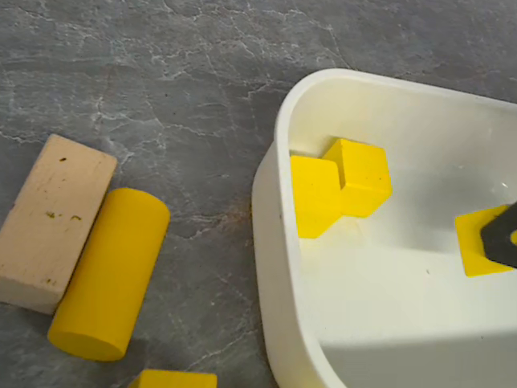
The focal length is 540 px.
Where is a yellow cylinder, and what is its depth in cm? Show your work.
Pixel: (110, 272)
Opposite edges: (77, 263), (147, 287)
Size in pixels = √((147 - 77)² + (287 - 263)²) = 74 px
Physical size ≈ 2.9 cm
Distance = focal length × physical size / size in pixels = 540 × 2.9 / 74 = 21.2 cm
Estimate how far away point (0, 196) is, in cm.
23.5
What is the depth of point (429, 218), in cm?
35.0
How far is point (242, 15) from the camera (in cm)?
36.3
